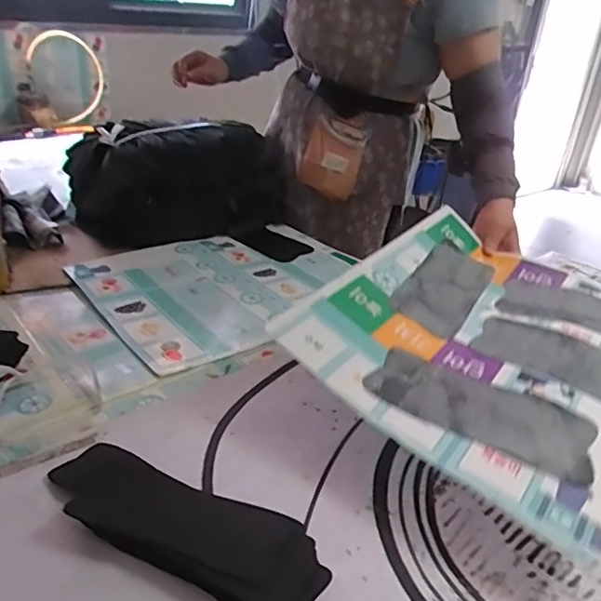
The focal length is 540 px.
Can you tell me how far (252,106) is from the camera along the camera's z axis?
1222 millimetres

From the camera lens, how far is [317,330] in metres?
0.63

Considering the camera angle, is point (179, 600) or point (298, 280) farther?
point (298, 280)

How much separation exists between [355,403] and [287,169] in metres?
0.76

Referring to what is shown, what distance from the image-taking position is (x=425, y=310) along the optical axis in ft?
2.34

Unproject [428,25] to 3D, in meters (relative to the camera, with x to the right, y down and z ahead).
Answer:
(0.232, -0.498, 0.980)

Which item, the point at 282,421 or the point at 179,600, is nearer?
the point at 179,600

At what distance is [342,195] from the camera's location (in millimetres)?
1181

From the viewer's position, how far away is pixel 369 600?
0.46 meters

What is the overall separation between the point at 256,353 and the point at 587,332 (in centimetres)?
43.6

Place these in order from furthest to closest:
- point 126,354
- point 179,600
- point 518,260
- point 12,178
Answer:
point 12,178
point 518,260
point 126,354
point 179,600

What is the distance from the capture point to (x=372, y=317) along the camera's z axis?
2.225 ft

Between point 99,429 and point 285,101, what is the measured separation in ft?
2.75

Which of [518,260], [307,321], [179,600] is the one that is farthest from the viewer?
[518,260]

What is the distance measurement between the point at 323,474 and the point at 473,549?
0.16m

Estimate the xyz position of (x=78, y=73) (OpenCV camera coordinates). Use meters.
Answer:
(-0.739, -0.754, 1.802)

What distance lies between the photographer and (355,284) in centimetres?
71.2

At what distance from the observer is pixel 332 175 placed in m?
1.16

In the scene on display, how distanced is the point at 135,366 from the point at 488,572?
49.9 centimetres

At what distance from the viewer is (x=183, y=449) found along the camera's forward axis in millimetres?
607

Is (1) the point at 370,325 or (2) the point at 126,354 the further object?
(2) the point at 126,354

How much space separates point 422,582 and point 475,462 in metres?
0.12

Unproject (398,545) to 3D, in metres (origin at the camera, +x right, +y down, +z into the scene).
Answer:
(0.093, 0.232, 0.512)
